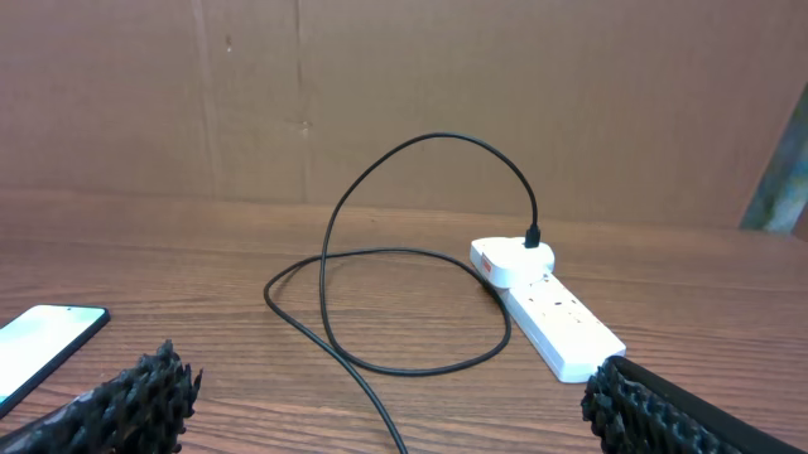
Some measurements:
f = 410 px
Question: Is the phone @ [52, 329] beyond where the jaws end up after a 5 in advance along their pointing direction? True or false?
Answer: true

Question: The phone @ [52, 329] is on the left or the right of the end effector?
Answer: Looks like left.

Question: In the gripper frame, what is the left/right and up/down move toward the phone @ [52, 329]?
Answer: Go 11.9 in to the left and 6.2 in down.

